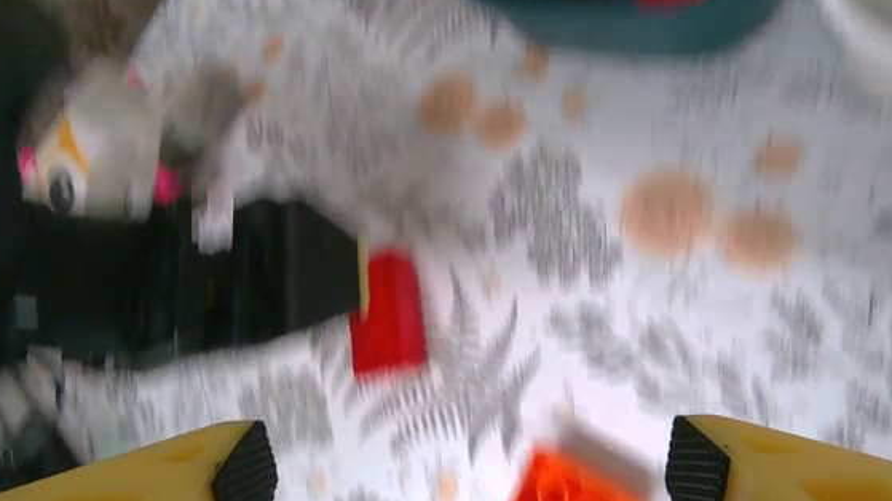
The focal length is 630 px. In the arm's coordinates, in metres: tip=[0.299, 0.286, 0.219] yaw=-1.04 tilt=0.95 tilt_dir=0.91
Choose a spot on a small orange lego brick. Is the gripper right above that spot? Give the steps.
Small orange lego brick: pixel (580, 498)
Going straight down, the gripper lands at: (693, 466)
Gap right in the picture ~ -0.042 m
Gap up in the picture ~ -0.011 m
Picture right, in the arm's axes = (cos(yaw), sin(yaw)) = (cos(-1.04), sin(-1.04)) = (0.506, -0.862)
Picture up, in the arm's axes = (-sin(yaw), cos(yaw)) = (0.862, 0.506)
Move = gap right * picture right + gap up * picture up = -0.042 * (0.506, -0.862) + (-0.011) * (0.862, 0.506) = (-0.031, 0.031) m
Target = tip + move = (0.299, 0.286) + (-0.031, 0.031) = (0.268, 0.317) m
Length of the move = sqrt((-0.031)**2 + 0.031**2) = 0.044 m
Lined up (within 0.02 m)? 0.044 >= 0.02, so no
